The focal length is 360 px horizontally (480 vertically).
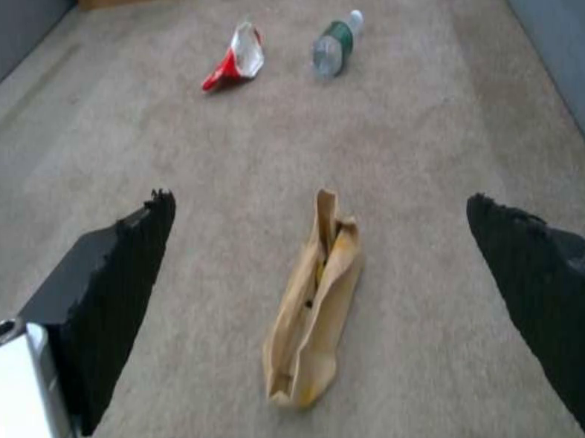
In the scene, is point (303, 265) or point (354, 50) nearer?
point (303, 265)

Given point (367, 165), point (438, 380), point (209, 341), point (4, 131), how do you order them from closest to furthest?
1. point (438, 380)
2. point (209, 341)
3. point (367, 165)
4. point (4, 131)

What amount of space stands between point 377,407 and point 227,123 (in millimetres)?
452

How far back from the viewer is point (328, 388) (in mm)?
353

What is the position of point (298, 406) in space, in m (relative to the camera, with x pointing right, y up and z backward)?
(0.006, -0.132, -0.341)

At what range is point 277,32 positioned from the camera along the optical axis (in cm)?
83.8

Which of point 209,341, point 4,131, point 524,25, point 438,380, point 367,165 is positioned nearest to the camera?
point 438,380

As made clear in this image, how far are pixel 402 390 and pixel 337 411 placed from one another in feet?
0.21

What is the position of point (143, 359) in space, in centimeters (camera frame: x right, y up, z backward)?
(-16.5, -11.7, -40.3)

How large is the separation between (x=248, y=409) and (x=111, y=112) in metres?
0.59

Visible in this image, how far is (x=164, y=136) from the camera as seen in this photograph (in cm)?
65.7

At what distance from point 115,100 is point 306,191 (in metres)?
0.50

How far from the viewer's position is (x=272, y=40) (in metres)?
0.82

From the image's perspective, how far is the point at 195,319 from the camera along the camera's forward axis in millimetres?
423

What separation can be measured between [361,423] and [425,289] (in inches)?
5.27

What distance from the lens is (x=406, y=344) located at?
365mm

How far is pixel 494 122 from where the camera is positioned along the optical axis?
0.54 metres

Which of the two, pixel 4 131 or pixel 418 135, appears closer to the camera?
pixel 418 135

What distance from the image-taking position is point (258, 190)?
1.748ft

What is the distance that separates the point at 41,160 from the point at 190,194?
13.61 inches

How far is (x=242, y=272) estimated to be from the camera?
1.480 ft

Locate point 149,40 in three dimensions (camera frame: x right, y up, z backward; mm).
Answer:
(-372, 348, -930)

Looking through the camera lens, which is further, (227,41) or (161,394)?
(227,41)
